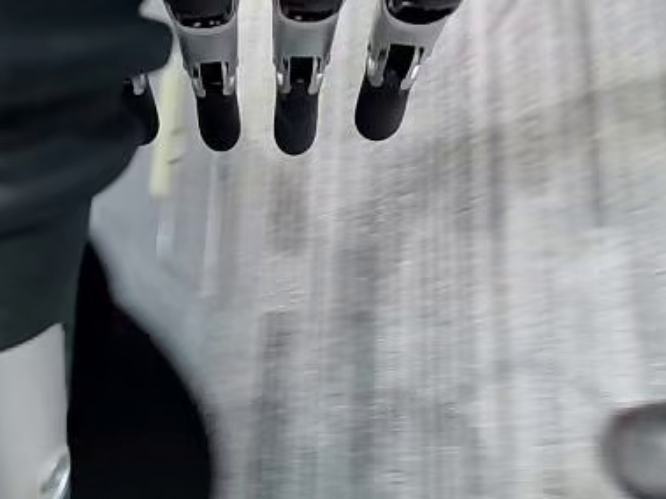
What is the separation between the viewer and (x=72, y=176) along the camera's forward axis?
57 mm

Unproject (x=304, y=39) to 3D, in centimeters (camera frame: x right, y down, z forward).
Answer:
(-0.8, -5.4, 14.7)

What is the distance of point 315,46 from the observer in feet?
0.49

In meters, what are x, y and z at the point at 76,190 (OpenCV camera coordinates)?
(-0.028, -0.007, 0.059)

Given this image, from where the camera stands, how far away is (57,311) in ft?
0.22

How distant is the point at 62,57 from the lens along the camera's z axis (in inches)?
1.99

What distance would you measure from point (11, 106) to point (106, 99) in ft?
0.04

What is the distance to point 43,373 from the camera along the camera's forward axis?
71 millimetres

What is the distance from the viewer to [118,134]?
63 millimetres

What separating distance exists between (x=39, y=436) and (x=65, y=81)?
0.05m

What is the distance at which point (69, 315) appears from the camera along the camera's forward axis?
0.07 metres

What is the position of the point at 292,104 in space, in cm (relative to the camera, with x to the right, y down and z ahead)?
(-1.3, -4.4, 17.0)

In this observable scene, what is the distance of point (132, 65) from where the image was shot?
61mm

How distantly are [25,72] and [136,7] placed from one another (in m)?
0.01

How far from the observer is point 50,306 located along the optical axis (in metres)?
0.07

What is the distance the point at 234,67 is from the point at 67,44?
11.0 cm
